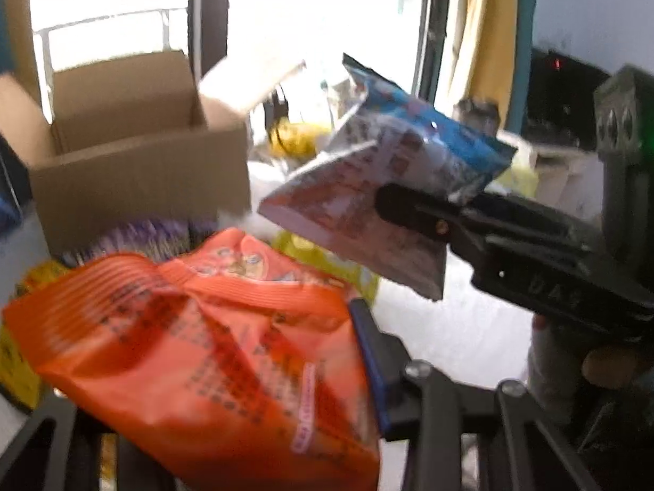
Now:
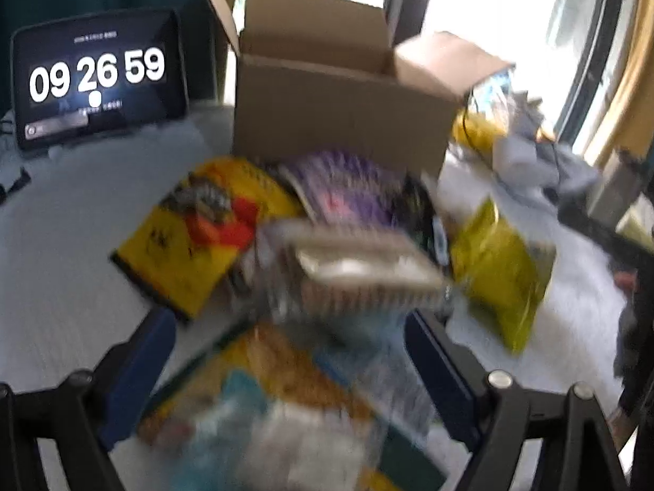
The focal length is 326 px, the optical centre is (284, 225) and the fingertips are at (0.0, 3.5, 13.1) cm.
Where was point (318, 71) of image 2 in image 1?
[100, 154]
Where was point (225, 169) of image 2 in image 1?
[38, 275]
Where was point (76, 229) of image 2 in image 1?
out of view
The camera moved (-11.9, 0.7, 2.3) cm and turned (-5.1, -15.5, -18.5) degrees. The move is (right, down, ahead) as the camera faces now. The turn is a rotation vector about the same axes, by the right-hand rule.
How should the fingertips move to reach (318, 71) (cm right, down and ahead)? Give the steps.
In image 1: (100, 154)
Lens distortion: too large to triangulate
Estimated depth: about 30.4 cm
Right of the camera: about 3.4 cm
Down from the camera: about -15.7 cm
From the fingertips = (right, down, depth) - fingertips = (3.4, -15.7, 30.4) - (0.0, 3.5, 13.1) = (3.4, -19.2, 17.3) cm
Is that point where the fingertips would close? no
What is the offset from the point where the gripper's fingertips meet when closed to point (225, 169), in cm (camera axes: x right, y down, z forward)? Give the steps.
In image 1: (38, 275)
Lens distortion: too large to triangulate
Estimated depth: about 29.5 cm
Right of the camera: about -5.5 cm
Down from the camera: about -5.2 cm
From the fingertips = (right, down, depth) - fingertips = (-5.5, -5.2, 29.5) - (0.0, 3.5, 13.1) = (-5.5, -8.7, 16.4) cm
Is that point where the fingertips would close? no
